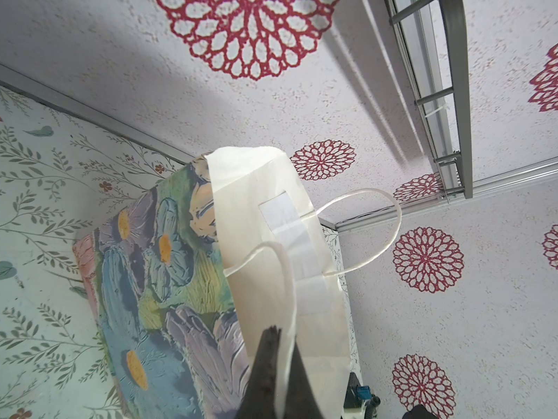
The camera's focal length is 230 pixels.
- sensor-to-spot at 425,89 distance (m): 0.360
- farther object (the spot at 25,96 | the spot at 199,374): spot at 25,96
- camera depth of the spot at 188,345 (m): 0.152
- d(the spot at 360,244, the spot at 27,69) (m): 0.997
